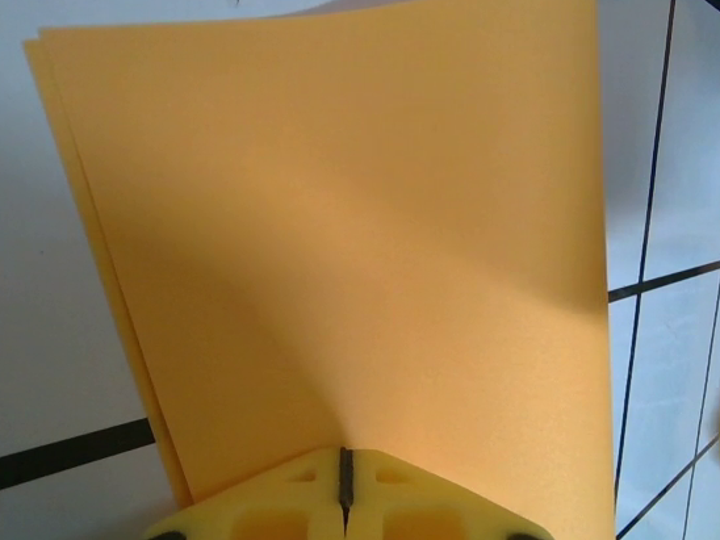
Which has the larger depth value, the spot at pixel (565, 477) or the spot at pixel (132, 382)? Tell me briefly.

The spot at pixel (565, 477), it's more distant.

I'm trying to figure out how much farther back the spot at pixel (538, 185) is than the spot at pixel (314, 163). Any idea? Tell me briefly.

The spot at pixel (538, 185) is 0.041 m farther back.

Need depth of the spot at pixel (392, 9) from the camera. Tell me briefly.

The camera is 0.089 m from the spot at pixel (392, 9).

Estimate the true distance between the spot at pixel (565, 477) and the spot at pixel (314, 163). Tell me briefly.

0.126 m or so.

